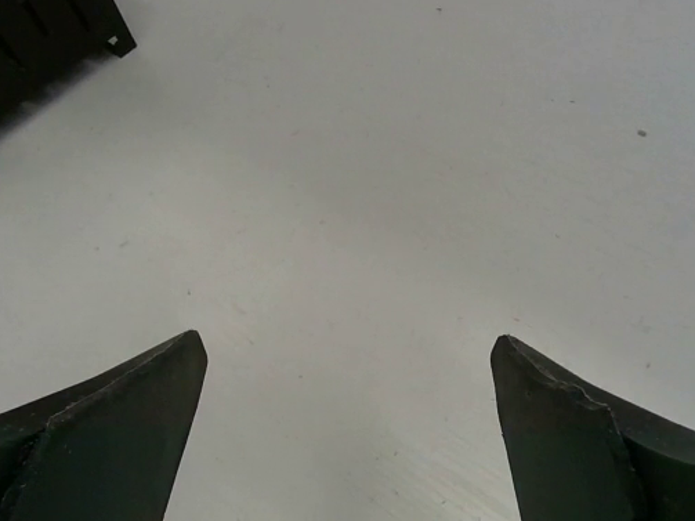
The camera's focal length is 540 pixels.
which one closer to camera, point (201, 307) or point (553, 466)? point (553, 466)
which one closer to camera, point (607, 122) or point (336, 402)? point (336, 402)
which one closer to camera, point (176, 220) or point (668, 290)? point (668, 290)
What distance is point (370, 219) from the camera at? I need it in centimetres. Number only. 37.0
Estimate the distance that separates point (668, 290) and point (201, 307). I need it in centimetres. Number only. 28.9
